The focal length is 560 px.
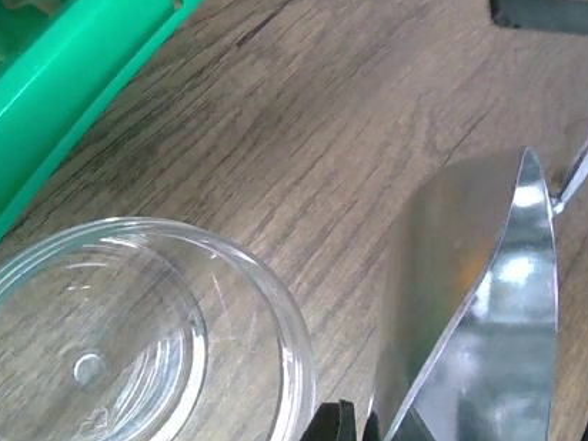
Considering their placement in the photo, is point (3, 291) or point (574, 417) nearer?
point (3, 291)

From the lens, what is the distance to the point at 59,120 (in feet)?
0.476

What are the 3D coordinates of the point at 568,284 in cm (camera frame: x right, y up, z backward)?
(16.8, -3.9, -32.4)

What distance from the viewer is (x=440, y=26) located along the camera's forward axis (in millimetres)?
275

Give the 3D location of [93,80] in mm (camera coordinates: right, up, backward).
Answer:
(-51, 36, -151)

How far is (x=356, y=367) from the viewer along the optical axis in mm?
233

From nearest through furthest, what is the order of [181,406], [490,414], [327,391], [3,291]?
[490,414] < [3,291] < [181,406] < [327,391]

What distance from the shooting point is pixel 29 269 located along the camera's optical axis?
0.563 ft

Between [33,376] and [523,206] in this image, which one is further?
[33,376]

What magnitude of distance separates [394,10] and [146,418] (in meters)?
0.202

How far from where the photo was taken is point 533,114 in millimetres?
315

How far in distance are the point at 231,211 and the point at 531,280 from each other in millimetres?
110

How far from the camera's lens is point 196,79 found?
0.669ft

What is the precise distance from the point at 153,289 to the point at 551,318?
124 millimetres

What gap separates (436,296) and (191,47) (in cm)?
14.5

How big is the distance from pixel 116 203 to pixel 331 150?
90 mm

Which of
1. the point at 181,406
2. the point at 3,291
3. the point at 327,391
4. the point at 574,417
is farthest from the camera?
the point at 574,417

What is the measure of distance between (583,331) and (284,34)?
0.256m

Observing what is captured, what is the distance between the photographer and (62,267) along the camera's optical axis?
176 mm

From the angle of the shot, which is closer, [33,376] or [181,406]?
[33,376]

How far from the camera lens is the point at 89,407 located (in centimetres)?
17.7

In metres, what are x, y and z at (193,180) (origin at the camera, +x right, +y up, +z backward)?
(-0.034, 0.014, -0.200)

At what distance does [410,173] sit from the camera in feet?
0.844
